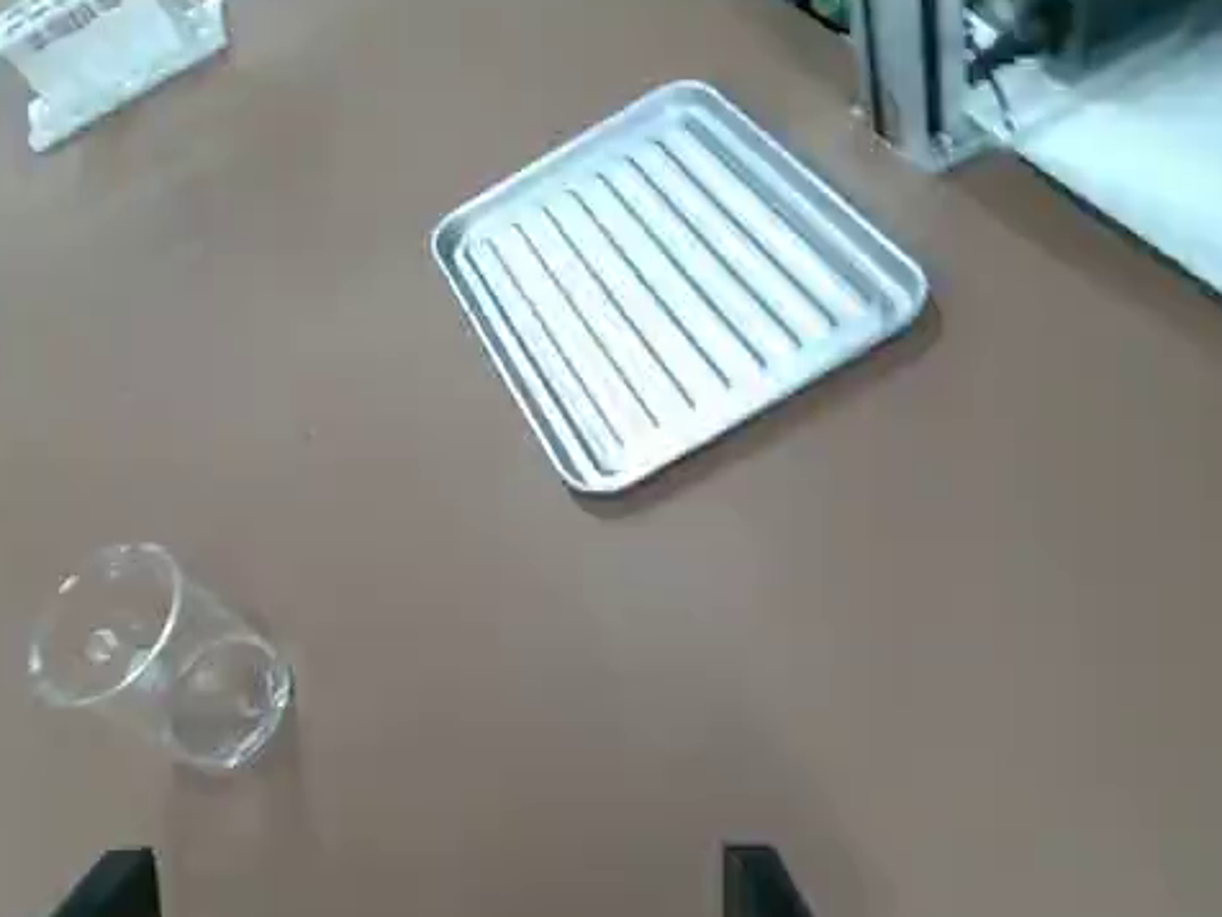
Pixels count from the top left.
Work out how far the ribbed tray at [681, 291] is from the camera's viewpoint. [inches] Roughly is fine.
About 21 inches
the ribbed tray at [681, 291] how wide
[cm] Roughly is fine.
About 20 centimeters
